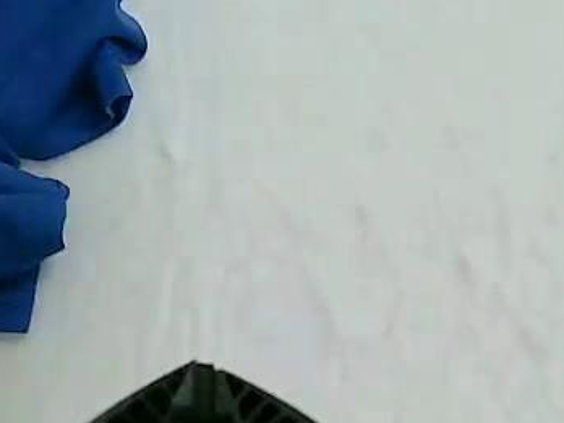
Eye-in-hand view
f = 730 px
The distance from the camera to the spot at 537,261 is 279 millimetres.
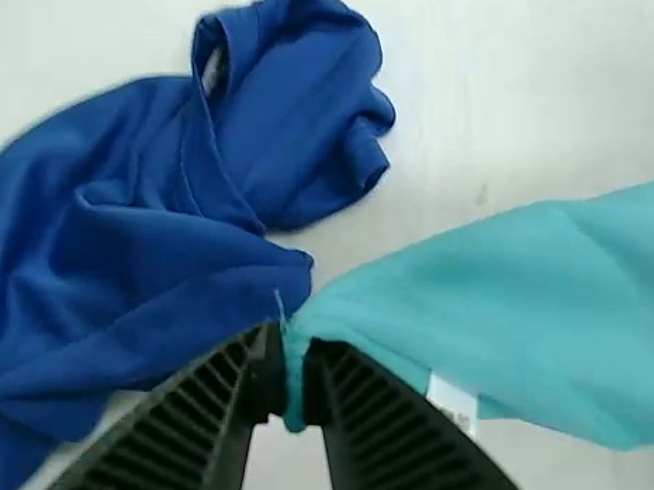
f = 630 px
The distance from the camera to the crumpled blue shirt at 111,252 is 249 millimetres.
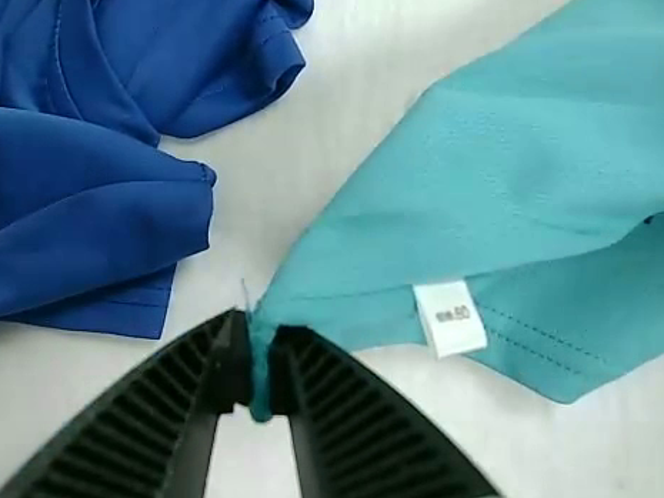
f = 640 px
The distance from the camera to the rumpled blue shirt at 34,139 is 198 millimetres.
